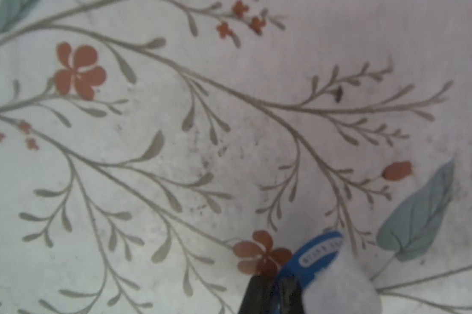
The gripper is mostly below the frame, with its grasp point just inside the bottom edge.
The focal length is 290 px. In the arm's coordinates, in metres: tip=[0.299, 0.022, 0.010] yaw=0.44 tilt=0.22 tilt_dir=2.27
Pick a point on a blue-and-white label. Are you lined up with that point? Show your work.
Blue-and-white label: pixel (328, 292)
Going straight down, the gripper lands at: (275, 293)
Gap right in the picture ≈ 0.016 m
Gap up in the picture ≈ 0.007 m
Picture right, in the arm's axes = (cos(yaw), sin(yaw)) = (cos(0.44), sin(0.44)) = (0.905, 0.426)
Picture up, in the arm's axes = (-sin(yaw), cos(yaw)) = (-0.426, 0.905)
Move = gap right × picture right + gap up × picture up = 0.016 × (0.905, 0.426) + 0.007 × (-0.426, 0.905) = (0.011, 0.013) m
Goal = tip + move = (0.299, 0.022) + (0.011, 0.013) = (0.310, 0.035) m
Distance to move = √(0.011² + 0.013²) = 0.017 m
Lined up (within 0.02 m)? 0.017 < 0.02, so yes
